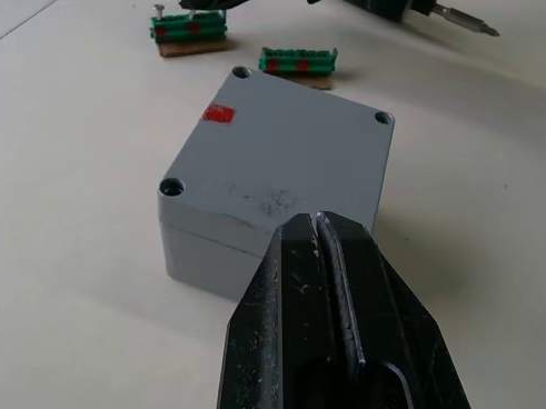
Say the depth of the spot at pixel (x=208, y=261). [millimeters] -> 160 mm.
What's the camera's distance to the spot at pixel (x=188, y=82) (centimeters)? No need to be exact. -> 25 cm.
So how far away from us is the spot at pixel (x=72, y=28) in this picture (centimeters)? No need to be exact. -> 26 cm.
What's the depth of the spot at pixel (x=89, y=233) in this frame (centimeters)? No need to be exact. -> 18 cm.
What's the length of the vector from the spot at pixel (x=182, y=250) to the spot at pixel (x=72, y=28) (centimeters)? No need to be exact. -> 18 cm.
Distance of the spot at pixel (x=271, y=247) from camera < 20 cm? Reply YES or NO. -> YES.
